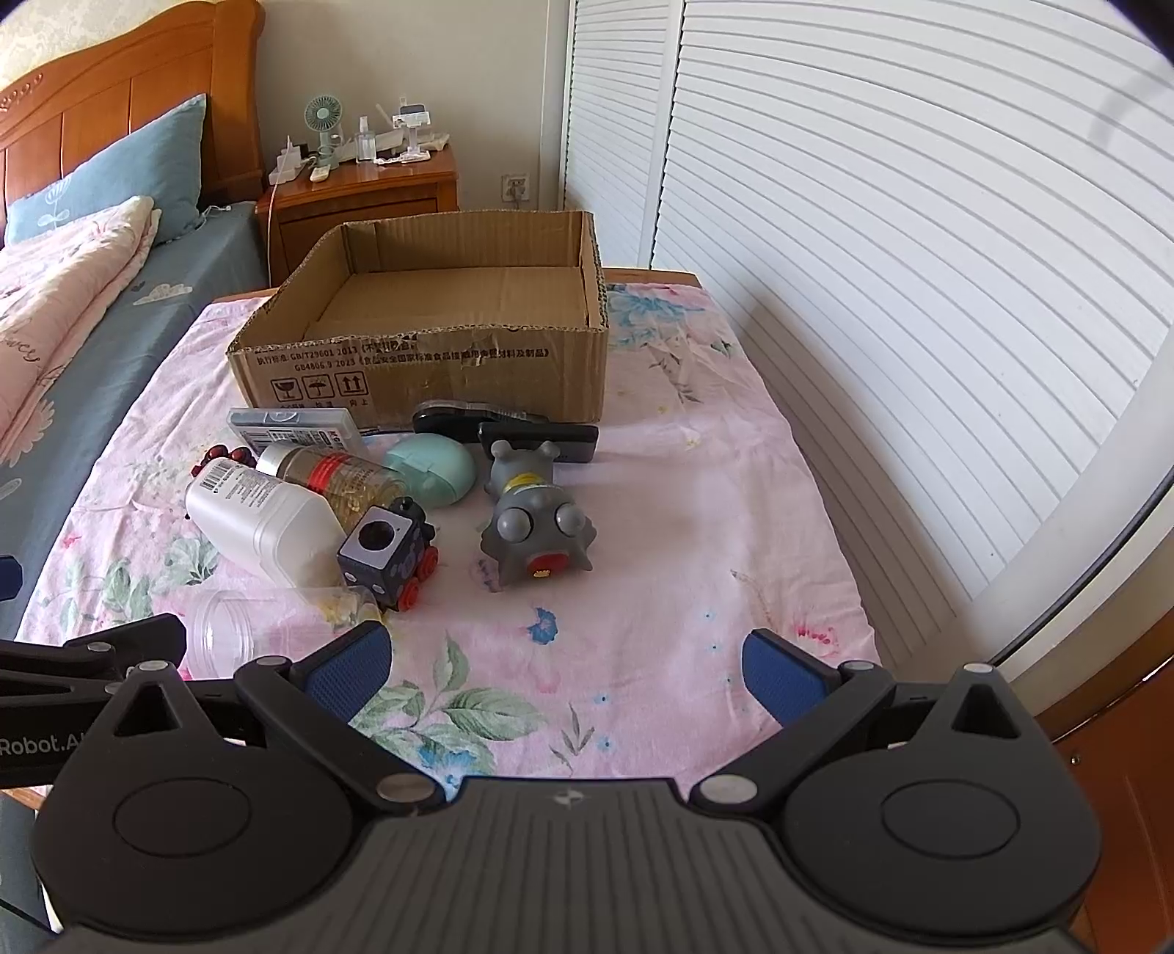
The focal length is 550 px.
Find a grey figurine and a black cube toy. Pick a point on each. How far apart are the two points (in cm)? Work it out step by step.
Grey figurine: at (536, 534), depth ≈ 26.9 cm
Black cube toy: at (389, 555), depth ≈ 23.6 cm
Gap in the image plane ≈ 6.5 cm
Depth gap = 26.9 - 23.6 = 3.3 cm
Straight-line distance = √(gap in the image plane² + depth gap²) = √(6.5² + 3.3²) = 7.3 cm
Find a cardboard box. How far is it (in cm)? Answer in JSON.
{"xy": [467, 306], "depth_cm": 45.3}
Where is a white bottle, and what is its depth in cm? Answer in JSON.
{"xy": [275, 528], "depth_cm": 22.7}
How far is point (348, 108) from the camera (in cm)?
111.6
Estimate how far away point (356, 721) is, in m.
0.229
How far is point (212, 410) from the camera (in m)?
0.379
